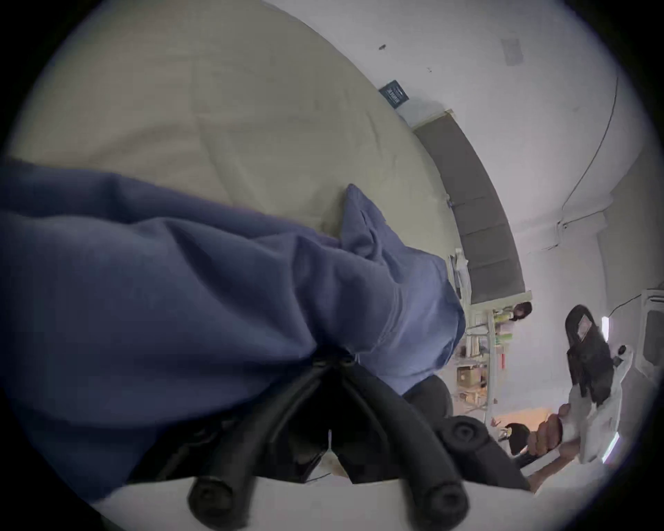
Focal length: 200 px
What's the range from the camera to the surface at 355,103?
26.5 cm
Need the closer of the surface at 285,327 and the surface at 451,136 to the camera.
the surface at 285,327
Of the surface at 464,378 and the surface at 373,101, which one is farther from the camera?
the surface at 464,378
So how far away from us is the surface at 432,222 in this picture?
44.7 cm
